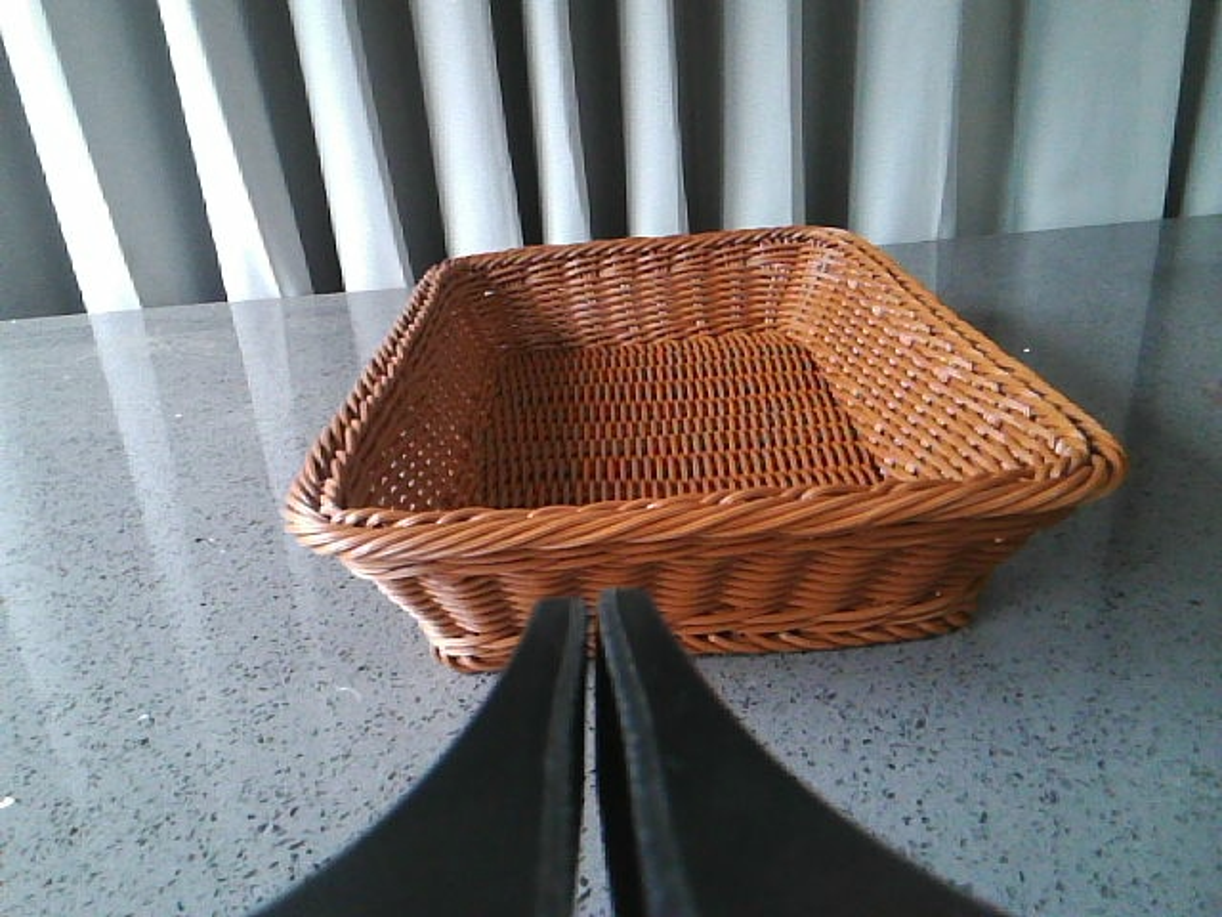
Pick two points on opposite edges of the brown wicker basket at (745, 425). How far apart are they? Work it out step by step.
Actual span ≈ 24.8 cm
Edges: (303, 470), (1090, 419)
Apparent span = √((1090 - 303)² + (470 - 419)²) = 789 px
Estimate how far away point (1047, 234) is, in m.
0.766
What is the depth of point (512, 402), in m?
0.496
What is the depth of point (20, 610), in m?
0.364
